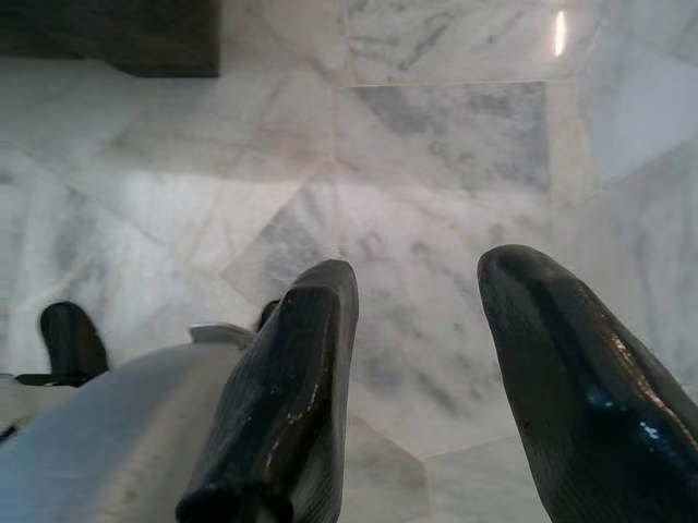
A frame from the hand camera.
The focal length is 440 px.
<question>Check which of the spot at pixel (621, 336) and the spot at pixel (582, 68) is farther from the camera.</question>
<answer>The spot at pixel (582, 68)</answer>
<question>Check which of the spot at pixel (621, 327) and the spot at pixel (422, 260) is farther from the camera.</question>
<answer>The spot at pixel (422, 260)</answer>
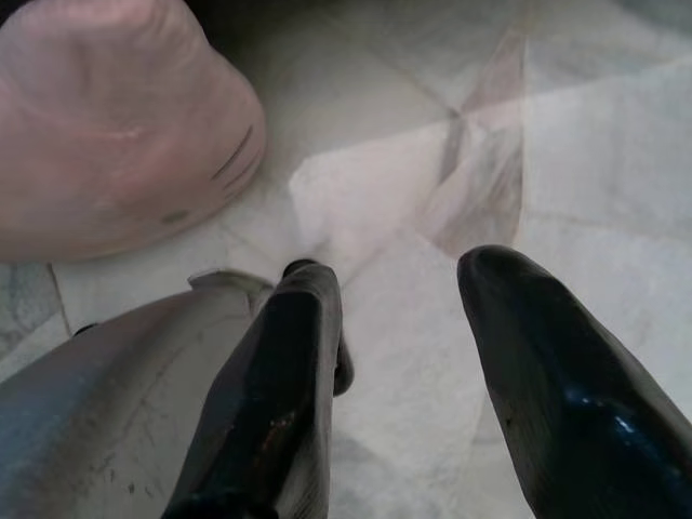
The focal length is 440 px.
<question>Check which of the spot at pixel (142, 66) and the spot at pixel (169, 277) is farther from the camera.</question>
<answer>The spot at pixel (169, 277)</answer>
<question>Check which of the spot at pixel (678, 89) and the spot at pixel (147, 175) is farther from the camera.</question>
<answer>The spot at pixel (678, 89)</answer>
